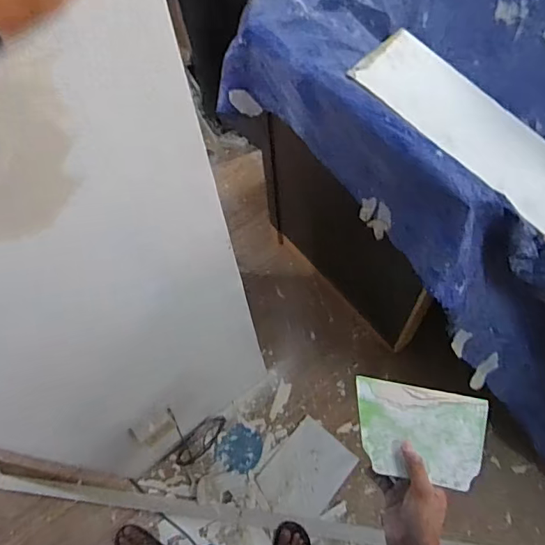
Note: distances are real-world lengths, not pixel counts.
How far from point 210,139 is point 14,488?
158.1 centimetres

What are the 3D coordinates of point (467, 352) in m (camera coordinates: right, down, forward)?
(0.490, 0.202, 1.200)

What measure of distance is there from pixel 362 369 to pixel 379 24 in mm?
1102

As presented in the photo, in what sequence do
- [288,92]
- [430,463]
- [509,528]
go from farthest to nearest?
1. [509,528]
2. [288,92]
3. [430,463]

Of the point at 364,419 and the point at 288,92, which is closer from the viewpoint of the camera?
the point at 364,419

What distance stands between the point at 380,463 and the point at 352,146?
663 mm

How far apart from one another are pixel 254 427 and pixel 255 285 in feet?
1.81

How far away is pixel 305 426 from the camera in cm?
159.5

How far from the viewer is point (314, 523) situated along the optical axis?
57.44 inches

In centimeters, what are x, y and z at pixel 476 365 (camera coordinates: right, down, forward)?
(51.4, 23.4, 120.7)

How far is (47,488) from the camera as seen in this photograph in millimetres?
1596

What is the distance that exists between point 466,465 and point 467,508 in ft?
3.76

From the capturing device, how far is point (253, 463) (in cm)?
155.8

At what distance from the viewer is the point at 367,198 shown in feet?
3.52

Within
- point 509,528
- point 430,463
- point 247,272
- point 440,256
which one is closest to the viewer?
point 430,463

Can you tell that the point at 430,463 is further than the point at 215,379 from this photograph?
No

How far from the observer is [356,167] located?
1.05 meters

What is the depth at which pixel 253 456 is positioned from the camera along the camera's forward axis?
5.154ft

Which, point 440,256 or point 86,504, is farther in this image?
point 86,504

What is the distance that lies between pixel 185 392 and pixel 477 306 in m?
0.99

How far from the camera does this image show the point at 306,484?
151.1 centimetres

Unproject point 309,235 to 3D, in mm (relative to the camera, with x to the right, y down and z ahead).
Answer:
(142, -140, 1826)

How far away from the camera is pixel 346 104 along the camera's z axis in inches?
38.11
